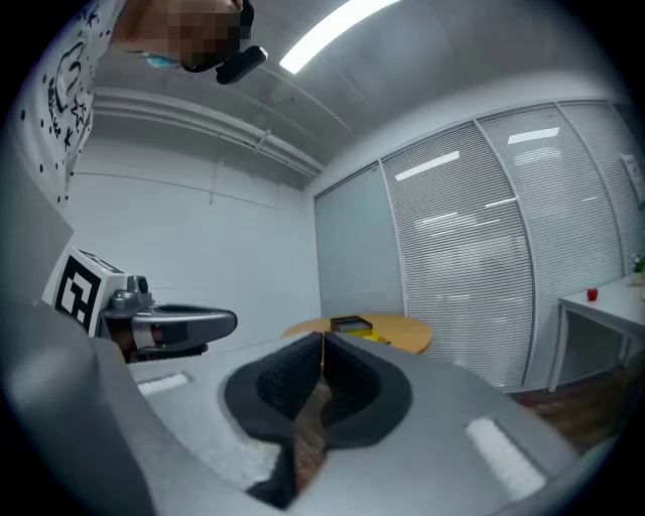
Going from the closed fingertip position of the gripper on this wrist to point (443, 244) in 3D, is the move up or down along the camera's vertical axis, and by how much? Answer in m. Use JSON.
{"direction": "up", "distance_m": 0.171}

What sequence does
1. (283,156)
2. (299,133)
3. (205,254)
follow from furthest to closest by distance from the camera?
(299,133), (283,156), (205,254)

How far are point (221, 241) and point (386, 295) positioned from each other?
183.8 centimetres

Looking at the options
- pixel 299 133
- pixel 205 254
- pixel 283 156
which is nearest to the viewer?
pixel 205 254

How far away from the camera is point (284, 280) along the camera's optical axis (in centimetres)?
189.1

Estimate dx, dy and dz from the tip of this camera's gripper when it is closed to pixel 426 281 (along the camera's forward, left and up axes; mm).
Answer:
(1089, -912, -156)

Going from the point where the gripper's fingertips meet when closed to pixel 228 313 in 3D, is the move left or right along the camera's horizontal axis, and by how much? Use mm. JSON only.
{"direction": "left", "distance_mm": 99}

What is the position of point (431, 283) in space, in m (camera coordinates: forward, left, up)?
(1.162, -0.935, -0.224)

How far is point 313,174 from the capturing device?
7.388ft

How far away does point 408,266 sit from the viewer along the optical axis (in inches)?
51.85

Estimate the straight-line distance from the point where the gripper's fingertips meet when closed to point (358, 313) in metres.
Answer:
1.691

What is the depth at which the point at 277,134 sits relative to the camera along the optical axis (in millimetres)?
2003

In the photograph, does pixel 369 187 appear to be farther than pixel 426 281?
Yes

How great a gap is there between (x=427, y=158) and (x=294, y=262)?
1974mm

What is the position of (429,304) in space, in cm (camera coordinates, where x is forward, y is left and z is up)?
(115.4, -92.4, -41.1)

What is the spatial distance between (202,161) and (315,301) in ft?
7.850

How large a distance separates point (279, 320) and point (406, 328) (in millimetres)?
1389

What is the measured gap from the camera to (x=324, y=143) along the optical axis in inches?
87.84

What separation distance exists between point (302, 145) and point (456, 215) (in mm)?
2551

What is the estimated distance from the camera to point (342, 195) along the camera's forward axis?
6.324 ft

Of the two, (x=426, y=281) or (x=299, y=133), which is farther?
(x=299, y=133)

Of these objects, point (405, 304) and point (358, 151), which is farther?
point (358, 151)

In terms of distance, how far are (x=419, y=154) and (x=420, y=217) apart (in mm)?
691

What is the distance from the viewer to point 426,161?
1203mm

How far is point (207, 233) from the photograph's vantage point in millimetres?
1390

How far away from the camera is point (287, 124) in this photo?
6.550ft

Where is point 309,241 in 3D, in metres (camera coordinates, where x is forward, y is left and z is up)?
(2.233, 0.215, 0.247)
